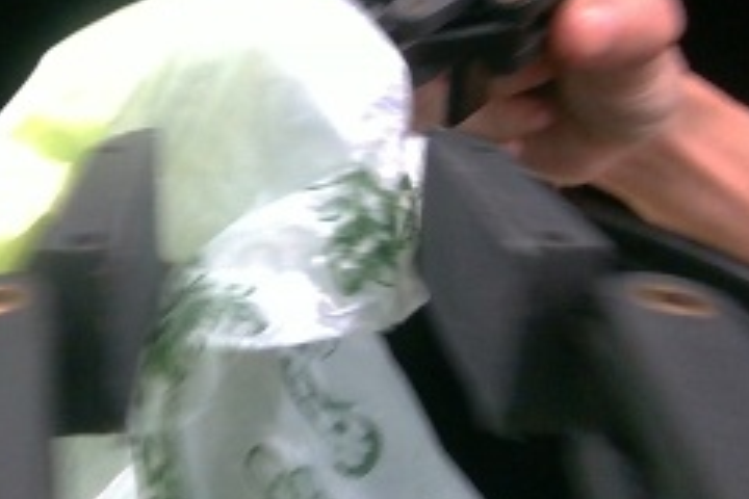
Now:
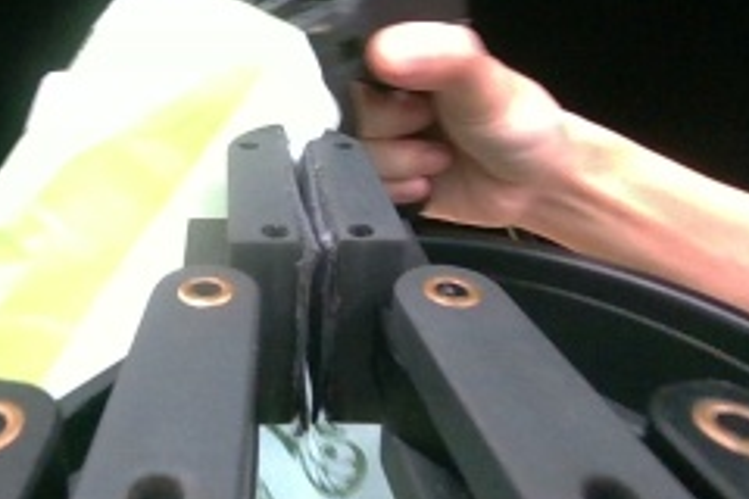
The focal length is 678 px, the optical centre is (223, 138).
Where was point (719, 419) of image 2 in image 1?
on the gripper
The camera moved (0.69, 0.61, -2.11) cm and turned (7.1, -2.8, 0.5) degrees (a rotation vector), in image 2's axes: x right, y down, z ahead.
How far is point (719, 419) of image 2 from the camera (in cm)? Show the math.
In image 1: it moves with the camera, so can't triangulate
Depth ≈ 5.4 cm
